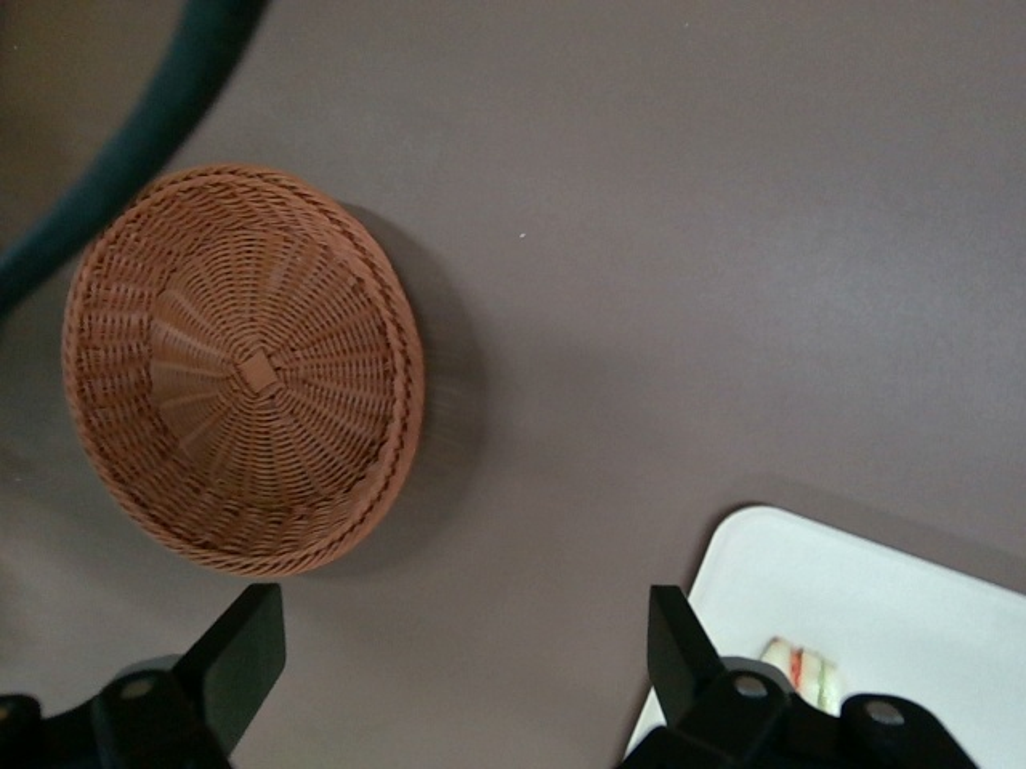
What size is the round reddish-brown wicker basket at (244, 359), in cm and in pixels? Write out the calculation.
Actual size ≈ 28.7 cm
Edge pixels: (242, 167), (242, 572)
Size in the image = 572 − 167 = 405 px
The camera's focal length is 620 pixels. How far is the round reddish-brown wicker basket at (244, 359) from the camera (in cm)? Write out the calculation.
Distance from the camera = focal length × actual size ÷ size in the image = 620 × 28.7 ÷ 405 = 43.9 cm
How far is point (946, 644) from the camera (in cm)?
40.3
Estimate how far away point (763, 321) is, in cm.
40.4
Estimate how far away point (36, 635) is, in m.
0.59
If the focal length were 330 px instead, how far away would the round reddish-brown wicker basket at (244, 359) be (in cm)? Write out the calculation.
Distance from the camera = focal length × actual size ÷ size in the image = 330 × 28.7 ÷ 405 = 23.4 cm
